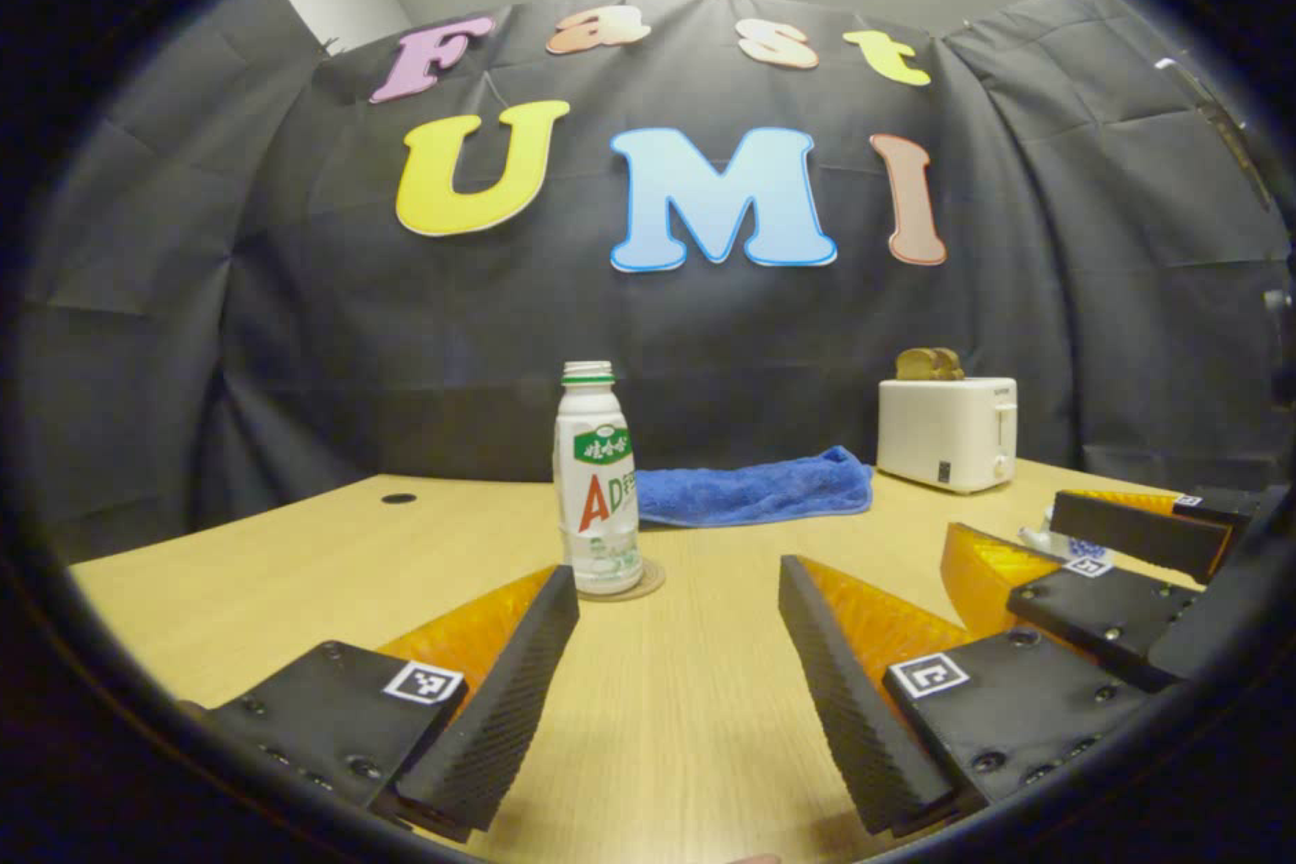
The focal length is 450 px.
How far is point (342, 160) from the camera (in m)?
0.647
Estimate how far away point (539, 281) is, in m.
0.688
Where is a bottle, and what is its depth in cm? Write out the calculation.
Location: (593, 448)
Edge pixels: (553, 480), (634, 474)
Span in the image = √((634 - 553)² + (480 - 474)²) = 81 px
Physical span ≈ 6.2 cm
Distance = focal length × physical span / span in the image = 450 × 6.2 / 81 = 34.4 cm
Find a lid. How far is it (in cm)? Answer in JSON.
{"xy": [588, 372], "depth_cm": 33.4}
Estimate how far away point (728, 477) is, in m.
0.587
